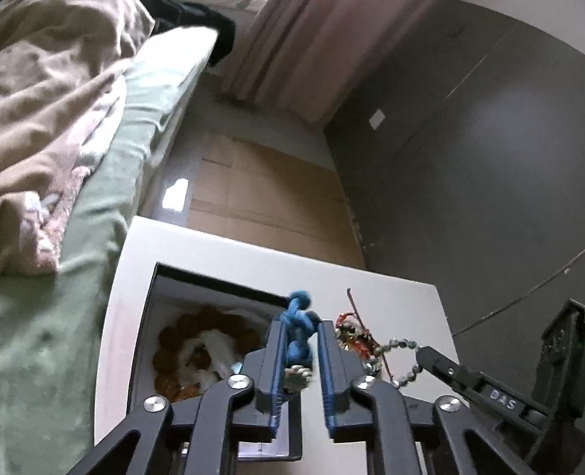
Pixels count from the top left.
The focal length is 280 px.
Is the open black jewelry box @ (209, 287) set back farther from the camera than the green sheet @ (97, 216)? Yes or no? No.
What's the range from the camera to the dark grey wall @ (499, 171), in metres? It's roughly 0.62 metres from the lens.
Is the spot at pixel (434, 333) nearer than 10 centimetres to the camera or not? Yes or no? No.
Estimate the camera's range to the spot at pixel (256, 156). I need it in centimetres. The spot at pixel (256, 156) sits about 116 centimetres away.
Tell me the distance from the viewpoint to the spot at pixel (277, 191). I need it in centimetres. Looks like 108 centimetres.
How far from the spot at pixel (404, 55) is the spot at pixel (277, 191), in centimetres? I get 95 centimetres.
